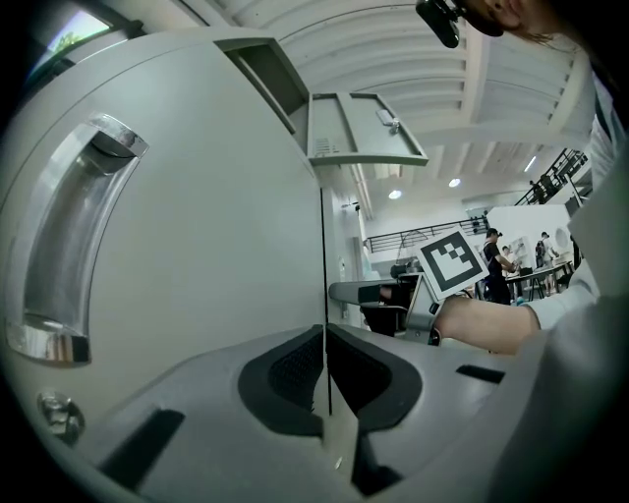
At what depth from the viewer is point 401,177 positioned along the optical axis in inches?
191.04

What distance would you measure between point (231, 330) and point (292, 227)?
0.12m

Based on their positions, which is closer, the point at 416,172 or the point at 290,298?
the point at 290,298

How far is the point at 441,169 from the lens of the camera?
14.161 ft

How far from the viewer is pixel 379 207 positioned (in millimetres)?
6515

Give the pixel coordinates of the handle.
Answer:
[63, 255]

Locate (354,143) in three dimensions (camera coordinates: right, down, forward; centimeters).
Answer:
(7.6, -23.6, 28.3)

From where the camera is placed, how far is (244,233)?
3.96 inches

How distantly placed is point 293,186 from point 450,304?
0.23 metres

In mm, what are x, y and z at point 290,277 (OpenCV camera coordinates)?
(-29, 27, 144)

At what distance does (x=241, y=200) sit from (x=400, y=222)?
7190mm

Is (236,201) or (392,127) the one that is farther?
(392,127)

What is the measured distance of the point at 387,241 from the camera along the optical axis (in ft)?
21.43

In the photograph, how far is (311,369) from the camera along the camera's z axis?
0.08m

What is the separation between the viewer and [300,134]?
0.35 m

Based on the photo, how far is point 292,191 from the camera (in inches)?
6.92

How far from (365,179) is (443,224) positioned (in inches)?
163.43

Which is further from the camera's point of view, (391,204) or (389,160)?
(391,204)
